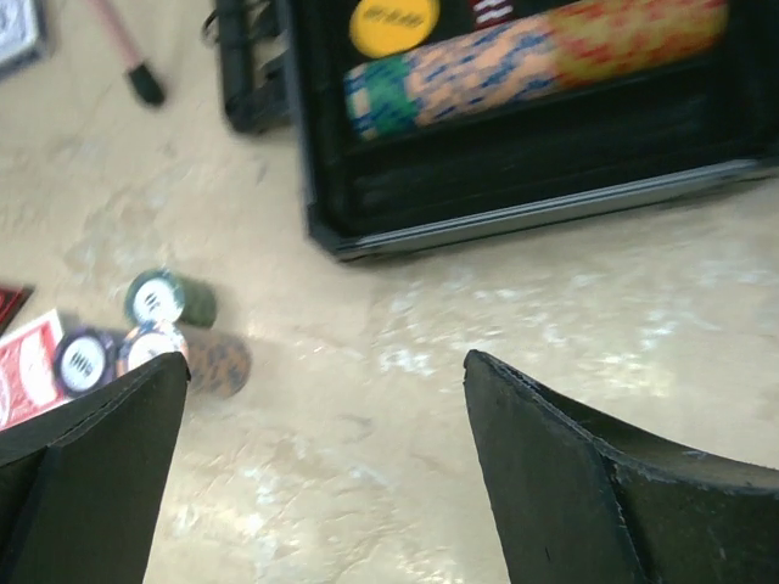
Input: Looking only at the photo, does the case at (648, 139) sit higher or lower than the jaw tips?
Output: Higher.
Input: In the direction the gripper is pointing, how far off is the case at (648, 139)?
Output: About 149 mm.
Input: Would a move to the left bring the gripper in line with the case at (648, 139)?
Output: No.
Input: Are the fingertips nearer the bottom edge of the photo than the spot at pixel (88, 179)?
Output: Yes.
